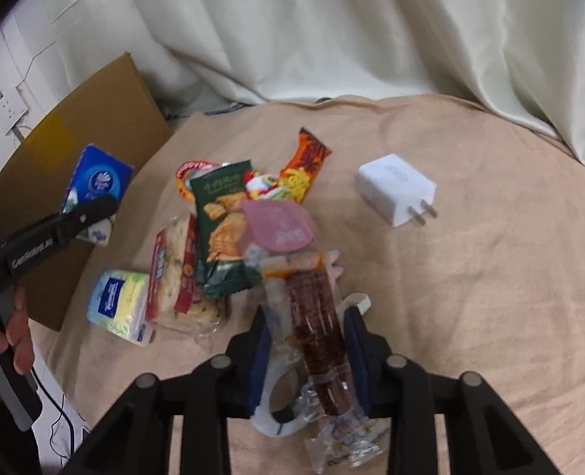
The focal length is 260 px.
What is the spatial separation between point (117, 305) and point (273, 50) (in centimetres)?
33.4

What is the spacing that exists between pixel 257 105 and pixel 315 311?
1.075 feet

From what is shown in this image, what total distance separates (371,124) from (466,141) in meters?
0.100

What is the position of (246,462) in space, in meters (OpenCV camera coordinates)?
(-0.029, 0.131, 0.106)

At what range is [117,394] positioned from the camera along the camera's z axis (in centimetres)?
14.6

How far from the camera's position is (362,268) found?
0.521ft

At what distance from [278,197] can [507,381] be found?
0.182 m

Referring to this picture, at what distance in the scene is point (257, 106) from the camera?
328mm

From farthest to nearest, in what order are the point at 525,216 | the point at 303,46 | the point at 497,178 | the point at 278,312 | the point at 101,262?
1. the point at 303,46
2. the point at 101,262
3. the point at 497,178
4. the point at 525,216
5. the point at 278,312

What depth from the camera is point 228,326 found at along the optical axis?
0.160m

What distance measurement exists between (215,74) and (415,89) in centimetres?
27.4

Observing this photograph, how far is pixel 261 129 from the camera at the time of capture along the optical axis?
287 millimetres

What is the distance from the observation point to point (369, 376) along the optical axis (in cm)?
7.0

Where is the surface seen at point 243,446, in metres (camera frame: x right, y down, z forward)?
(-0.031, 0.122, 0.113)

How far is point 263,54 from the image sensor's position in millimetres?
278

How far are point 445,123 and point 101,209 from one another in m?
0.314

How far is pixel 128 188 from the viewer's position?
278 millimetres

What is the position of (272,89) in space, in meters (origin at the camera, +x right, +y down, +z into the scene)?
(-0.031, -0.208, 0.320)

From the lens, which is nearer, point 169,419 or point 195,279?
point 169,419

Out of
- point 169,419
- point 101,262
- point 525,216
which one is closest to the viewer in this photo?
point 169,419

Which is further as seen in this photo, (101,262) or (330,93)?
(330,93)

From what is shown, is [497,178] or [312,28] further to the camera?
[312,28]

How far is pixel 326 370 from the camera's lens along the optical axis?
0.319 feet
